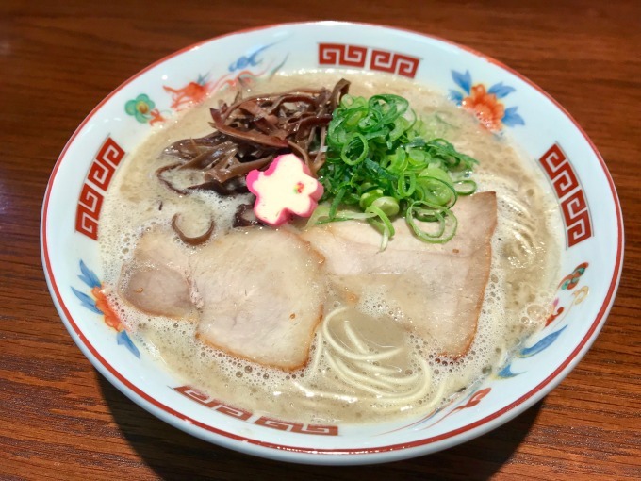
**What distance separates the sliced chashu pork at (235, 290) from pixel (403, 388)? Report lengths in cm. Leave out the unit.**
7.0

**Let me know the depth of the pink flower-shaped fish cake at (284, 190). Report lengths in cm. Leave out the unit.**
25.7

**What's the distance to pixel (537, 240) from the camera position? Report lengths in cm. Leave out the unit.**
26.8

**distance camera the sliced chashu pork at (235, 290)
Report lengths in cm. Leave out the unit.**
24.7

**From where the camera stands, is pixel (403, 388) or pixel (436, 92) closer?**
pixel (403, 388)

